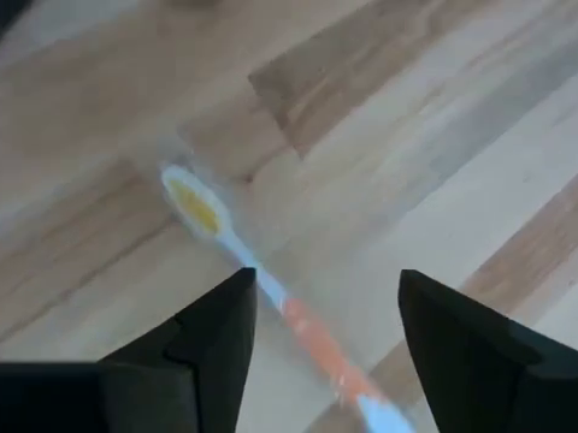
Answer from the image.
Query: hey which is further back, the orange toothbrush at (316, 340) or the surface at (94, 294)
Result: orange toothbrush at (316, 340)
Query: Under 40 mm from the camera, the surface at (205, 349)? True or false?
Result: false
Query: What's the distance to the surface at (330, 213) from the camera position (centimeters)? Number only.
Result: 16.6
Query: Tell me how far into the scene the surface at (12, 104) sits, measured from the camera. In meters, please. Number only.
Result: 0.135
